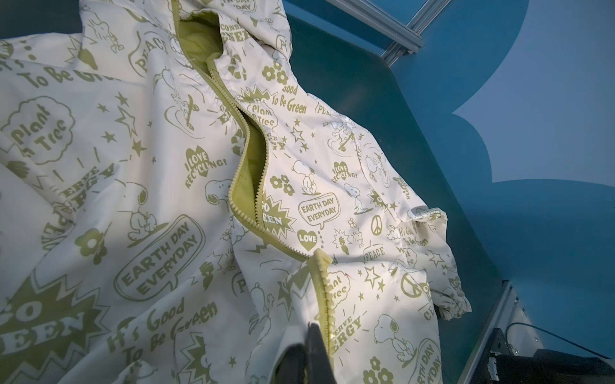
**Question:** From the camera, how far is point <352, 220>? [centimetres] Round it.
**Answer:** 31

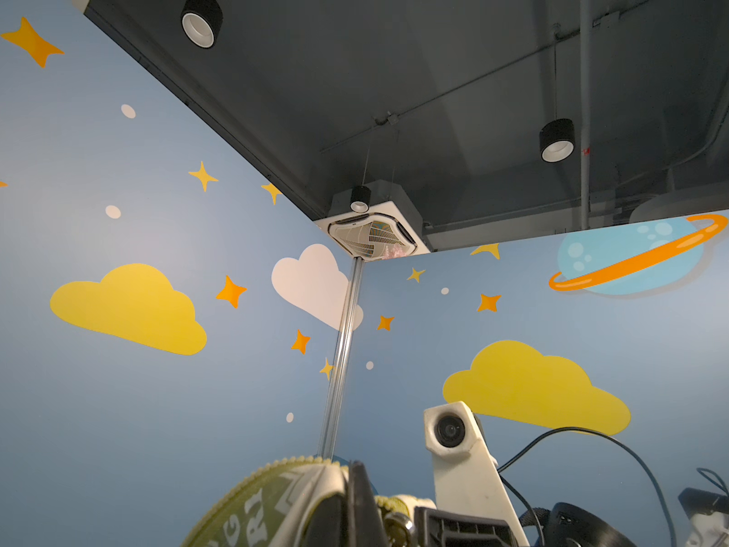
**Question:** From the camera, how far is point <620, 482>? [centimetres] Round it.
**Answer:** 58

